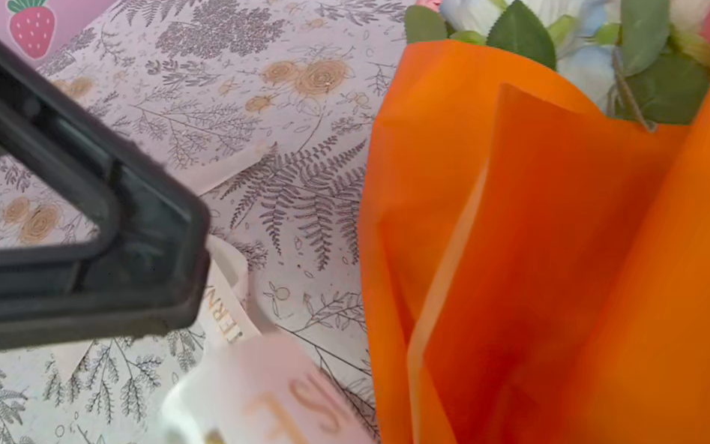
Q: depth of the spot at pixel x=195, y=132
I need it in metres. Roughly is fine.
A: around 0.41 m
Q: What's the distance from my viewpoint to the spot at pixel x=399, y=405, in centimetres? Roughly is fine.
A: around 21 cm
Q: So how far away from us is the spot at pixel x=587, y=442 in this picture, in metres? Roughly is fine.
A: around 0.18 m
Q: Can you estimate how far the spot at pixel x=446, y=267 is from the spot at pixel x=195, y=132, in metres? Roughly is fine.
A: around 0.33 m
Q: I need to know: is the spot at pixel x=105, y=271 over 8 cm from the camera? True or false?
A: false
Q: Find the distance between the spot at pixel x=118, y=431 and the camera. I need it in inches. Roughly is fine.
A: around 11 in
